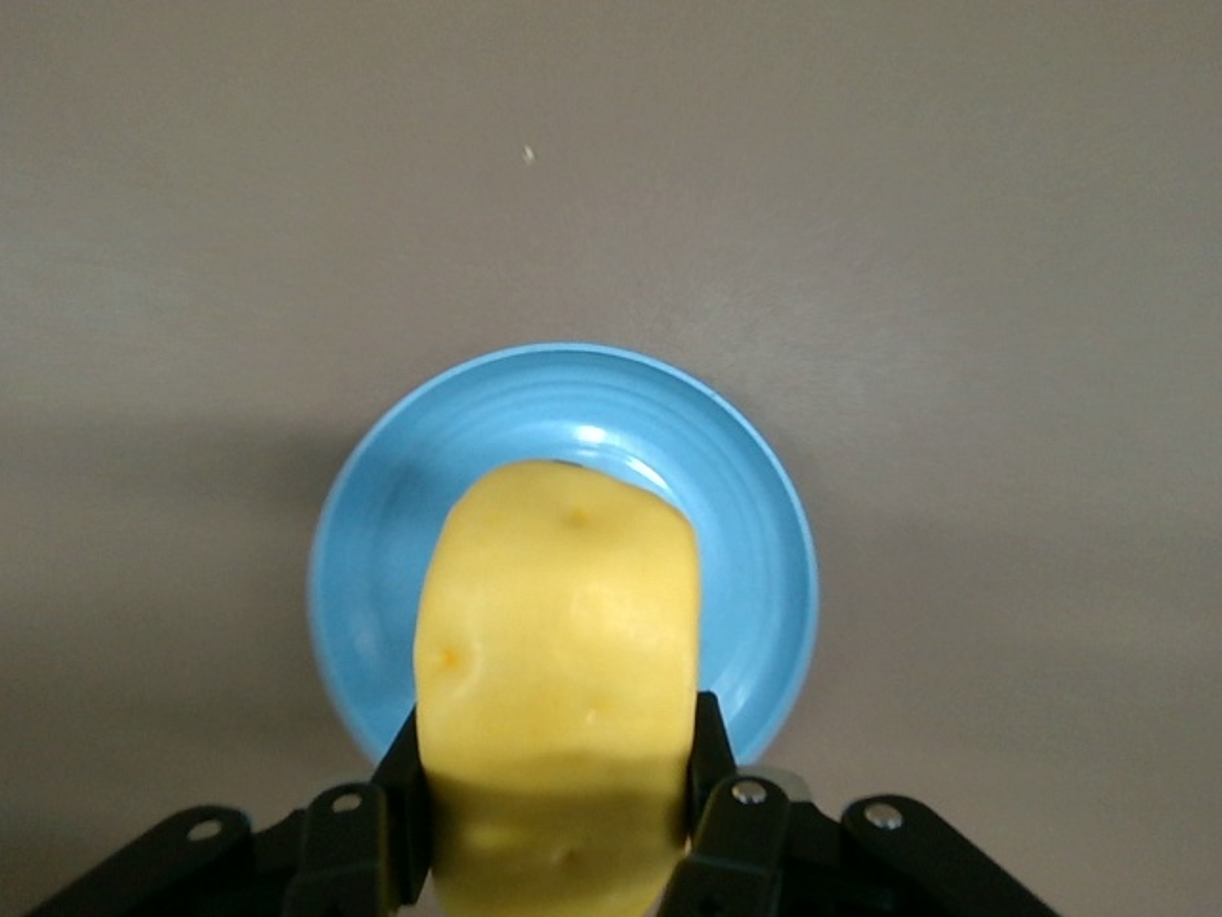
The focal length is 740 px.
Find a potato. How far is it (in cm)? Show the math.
Position in the image: (552, 631)
Edges: (417, 688), (695, 688)
Span in the image = 695 - 417 = 278 px
Physical span ≈ 5.0 cm
Depth = focal length · physical span / span in the image = 740 · 5.0 / 278 = 13.3 cm
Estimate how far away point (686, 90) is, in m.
0.30
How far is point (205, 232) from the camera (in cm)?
30.0
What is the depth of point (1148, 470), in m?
0.31
